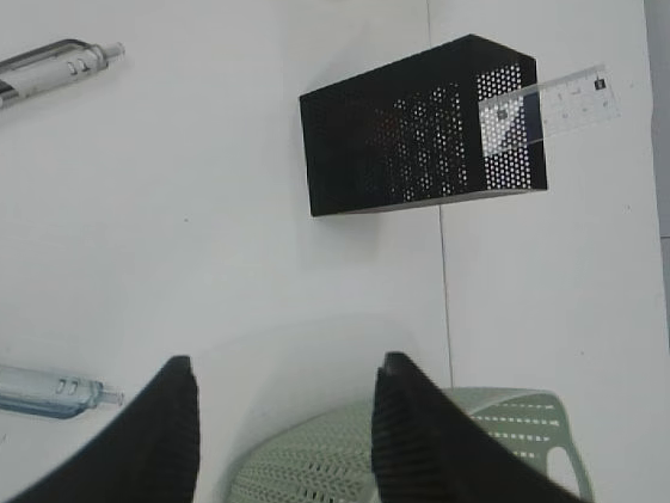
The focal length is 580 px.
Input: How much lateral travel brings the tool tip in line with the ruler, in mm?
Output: Approximately 156 millimeters right.
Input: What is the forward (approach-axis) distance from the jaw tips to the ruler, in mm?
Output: That'd be 208 millimeters.
